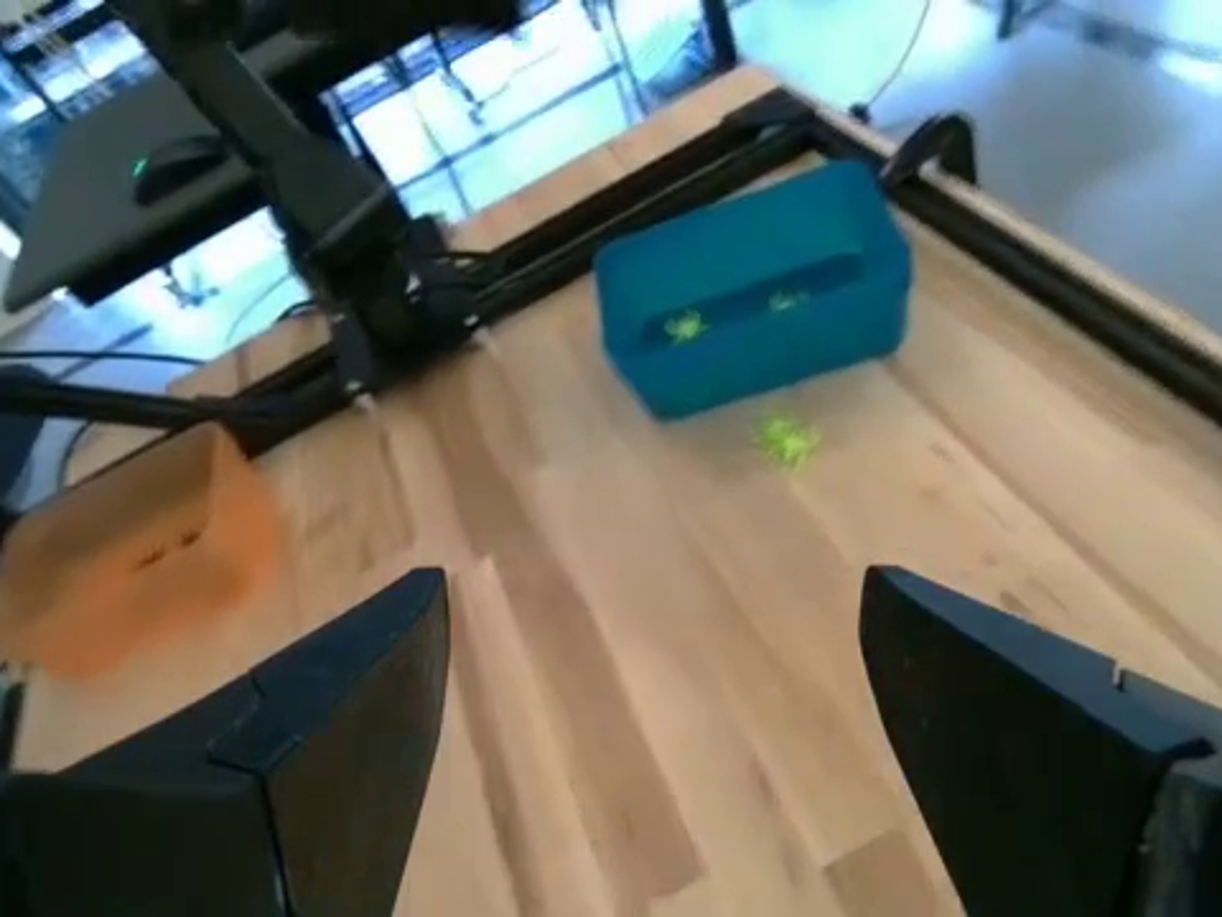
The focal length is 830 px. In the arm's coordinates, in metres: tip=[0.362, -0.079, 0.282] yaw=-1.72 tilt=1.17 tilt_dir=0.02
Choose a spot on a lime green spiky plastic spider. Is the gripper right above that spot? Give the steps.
Lime green spiky plastic spider: at (790, 441)
Spot straight below the gripper: below the picture
Offset right in the picture ≈ 0.007 m
Offset up in the picture ≈ 0.287 m
Picture right, in the arm's axes = (cos(yaw), sin(yaw)) = (cos(-1.72), sin(-1.72)) = (-0.149, -0.989)
Picture up, in the arm's axes = (-sin(yaw), cos(yaw)) = (0.989, -0.149)
Move = offset right * picture right + offset up * picture up = 0.007 * (-0.149, -0.989) + 0.287 * (0.989, -0.149) = (0.283, -0.050) m
Target = tip + move = (0.362, -0.079) + (0.283, -0.050) = (0.645, -0.129) m
Distance to move = sqrt(0.283^2 + (-0.050)^2) = 0.287 m
Lined up (within 0.02 m)? 0.287 >= 0.02, so no
